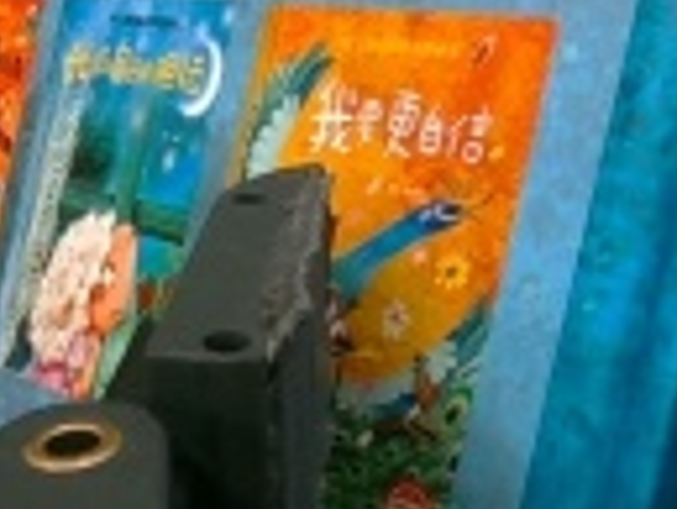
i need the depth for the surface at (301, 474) around 0.087 m
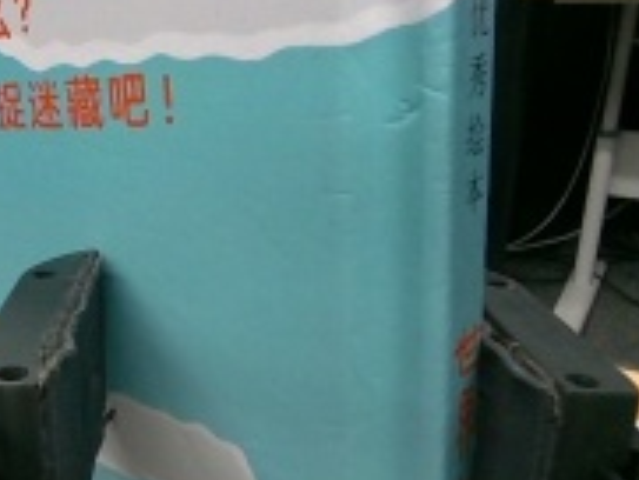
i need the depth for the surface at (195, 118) around 0.086 m
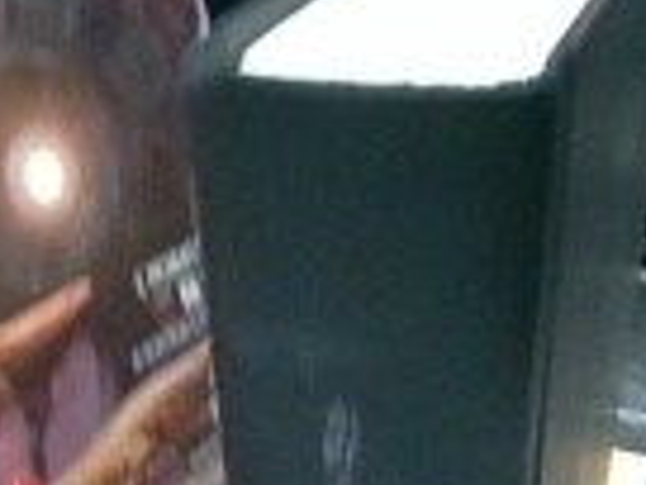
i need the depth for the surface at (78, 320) around 0.231 m
